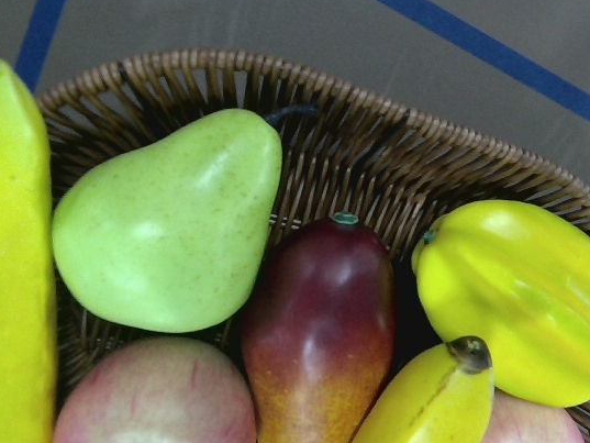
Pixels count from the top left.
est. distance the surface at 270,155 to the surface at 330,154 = 0.047 m
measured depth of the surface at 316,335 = 0.189 m
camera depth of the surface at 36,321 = 0.185 m
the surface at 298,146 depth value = 0.219 m
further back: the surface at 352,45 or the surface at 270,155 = the surface at 352,45
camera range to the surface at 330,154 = 0.224 m
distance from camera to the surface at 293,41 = 0.220 m
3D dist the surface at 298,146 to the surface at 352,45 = 0.051 m
